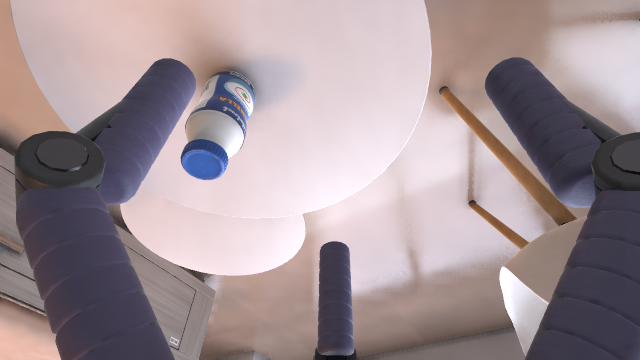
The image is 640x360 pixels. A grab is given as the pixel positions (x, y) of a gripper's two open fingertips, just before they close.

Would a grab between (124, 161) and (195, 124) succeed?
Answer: No

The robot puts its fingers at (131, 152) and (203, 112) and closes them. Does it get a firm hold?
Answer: No

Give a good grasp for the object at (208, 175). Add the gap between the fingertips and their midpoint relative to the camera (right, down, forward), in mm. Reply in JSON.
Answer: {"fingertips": [[166, 141], [257, 129]], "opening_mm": 75, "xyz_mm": [-85, -35, 282]}

